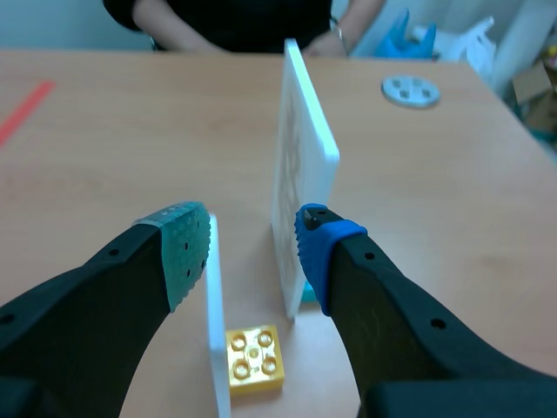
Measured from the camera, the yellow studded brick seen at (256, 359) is 198 millimetres away.
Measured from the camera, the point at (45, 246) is 268 millimetres away.
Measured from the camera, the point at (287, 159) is 197 millimetres away.
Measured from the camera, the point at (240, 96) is 441 millimetres away.
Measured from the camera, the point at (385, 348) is 66 millimetres away.
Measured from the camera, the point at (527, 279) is 272 millimetres away.
